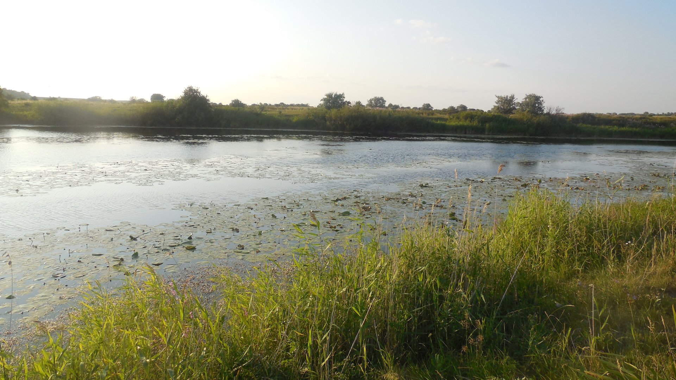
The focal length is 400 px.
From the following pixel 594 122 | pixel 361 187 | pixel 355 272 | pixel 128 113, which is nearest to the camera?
pixel 355 272

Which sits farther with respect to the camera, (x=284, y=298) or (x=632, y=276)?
(x=632, y=276)

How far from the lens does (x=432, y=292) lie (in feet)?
13.2

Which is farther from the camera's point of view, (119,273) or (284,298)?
(119,273)

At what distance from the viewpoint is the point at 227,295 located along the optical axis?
4.15 meters

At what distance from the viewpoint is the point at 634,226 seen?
20.4 feet

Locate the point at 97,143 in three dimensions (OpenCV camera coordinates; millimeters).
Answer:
(-14292, -2796, 23594)

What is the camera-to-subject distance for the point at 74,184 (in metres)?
11.4

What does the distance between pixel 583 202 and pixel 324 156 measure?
571 inches

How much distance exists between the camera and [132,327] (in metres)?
3.32

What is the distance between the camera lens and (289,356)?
10.8 ft

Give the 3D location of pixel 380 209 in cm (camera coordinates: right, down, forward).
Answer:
(89, 41, 840)

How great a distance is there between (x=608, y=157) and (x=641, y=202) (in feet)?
64.3

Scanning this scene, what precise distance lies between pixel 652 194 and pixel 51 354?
39.4ft

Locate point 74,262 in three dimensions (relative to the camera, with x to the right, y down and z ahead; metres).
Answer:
(-3.77, 1.04, 5.68)

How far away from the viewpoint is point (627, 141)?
43812 millimetres

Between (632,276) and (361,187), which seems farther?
(361,187)

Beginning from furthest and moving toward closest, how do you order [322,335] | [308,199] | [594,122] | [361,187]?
[594,122]
[361,187]
[308,199]
[322,335]

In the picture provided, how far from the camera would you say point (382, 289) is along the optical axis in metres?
3.88

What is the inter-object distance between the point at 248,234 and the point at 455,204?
537cm

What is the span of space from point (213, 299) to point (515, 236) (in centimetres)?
434

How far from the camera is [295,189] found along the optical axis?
1162 centimetres

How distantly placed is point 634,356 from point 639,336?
1.74ft
